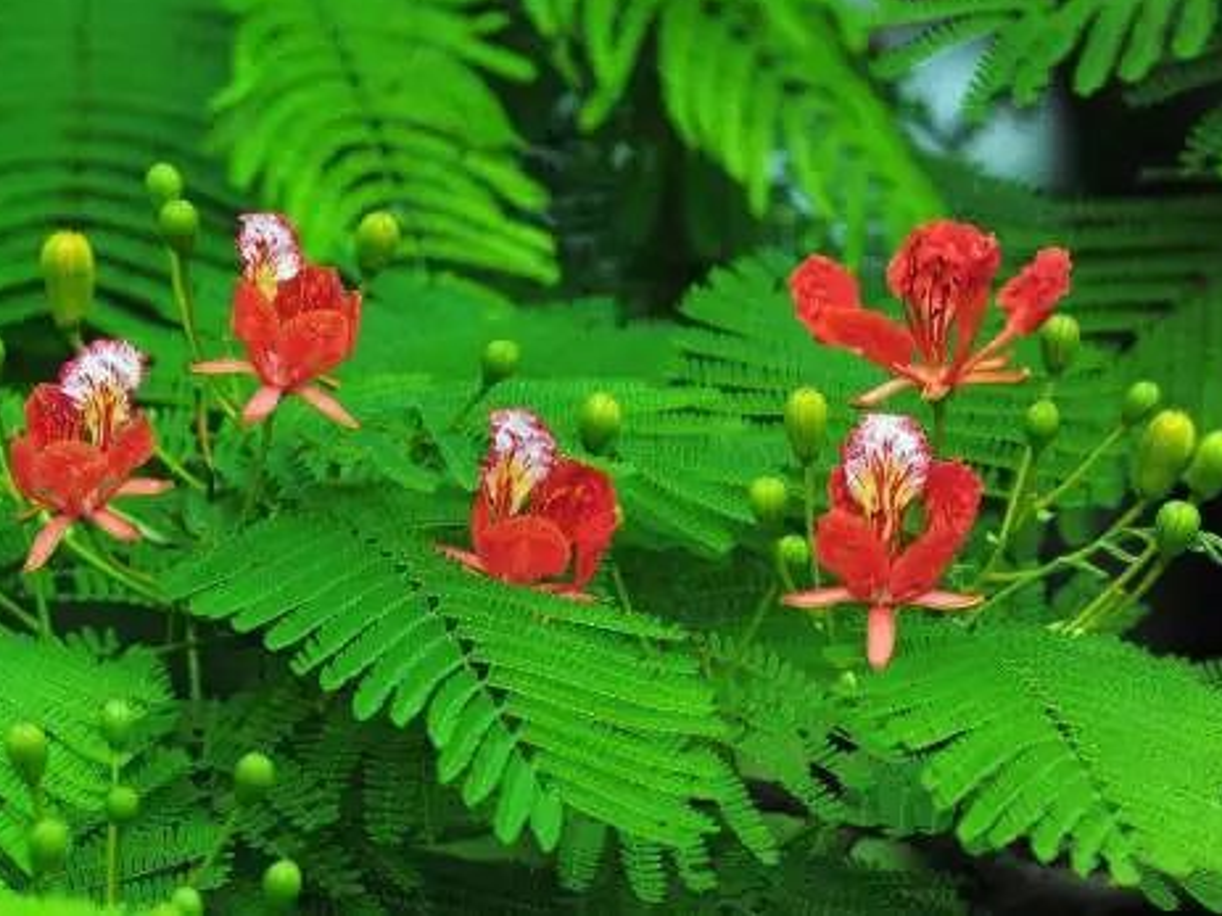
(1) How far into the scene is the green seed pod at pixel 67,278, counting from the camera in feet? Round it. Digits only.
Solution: 4
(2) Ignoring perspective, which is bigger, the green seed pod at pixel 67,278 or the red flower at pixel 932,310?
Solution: red flower
